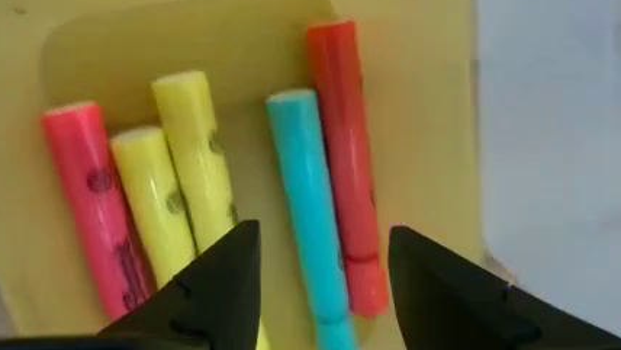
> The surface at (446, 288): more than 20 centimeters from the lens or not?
No
